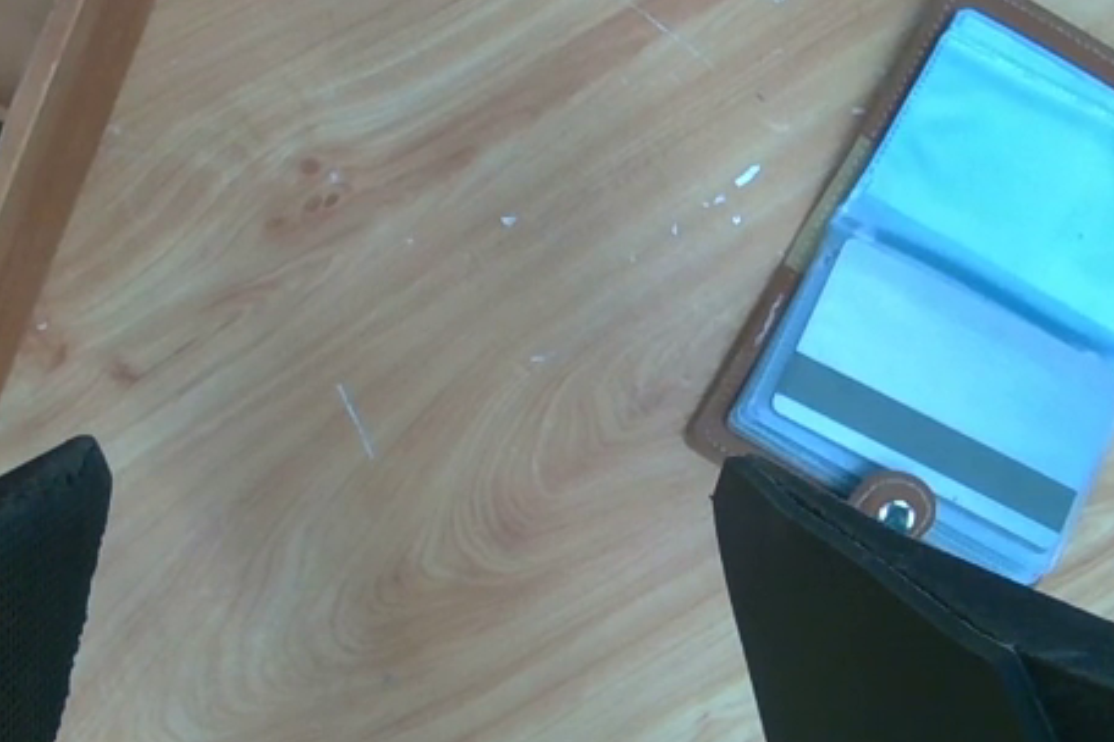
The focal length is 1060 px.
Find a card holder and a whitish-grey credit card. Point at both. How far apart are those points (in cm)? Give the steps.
Card holder: pixel (1005, 252), depth ≈ 28.9 cm
Whitish-grey credit card: pixel (934, 381), depth ≈ 28.5 cm
Offset in the image plane ≈ 4.2 cm
Depth offset = 28.9 − 28.5 = 0.4 cm
Straight-line distance = √(offset in the image plane² + depth offset²) = √(4.2² + 0.4²) = 4.2 cm
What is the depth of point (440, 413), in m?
0.296
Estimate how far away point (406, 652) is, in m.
0.291
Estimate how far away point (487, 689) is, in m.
0.290
